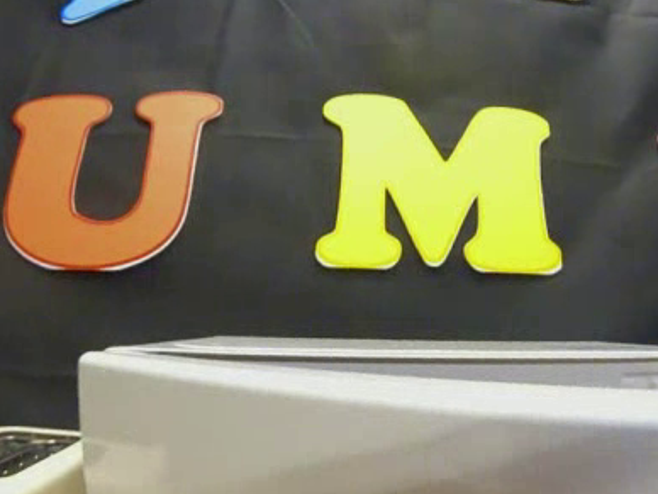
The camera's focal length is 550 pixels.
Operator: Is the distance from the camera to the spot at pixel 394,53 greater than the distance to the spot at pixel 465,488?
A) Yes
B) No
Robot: A) Yes
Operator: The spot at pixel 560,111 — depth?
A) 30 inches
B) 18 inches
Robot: A) 30 inches
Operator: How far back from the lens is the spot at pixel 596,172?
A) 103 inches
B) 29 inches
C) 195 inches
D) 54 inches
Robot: B) 29 inches
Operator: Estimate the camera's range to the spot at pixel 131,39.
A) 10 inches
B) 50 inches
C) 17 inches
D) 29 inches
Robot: D) 29 inches
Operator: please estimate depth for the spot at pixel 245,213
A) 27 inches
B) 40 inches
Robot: A) 27 inches
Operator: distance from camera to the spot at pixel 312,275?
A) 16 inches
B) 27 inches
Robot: B) 27 inches
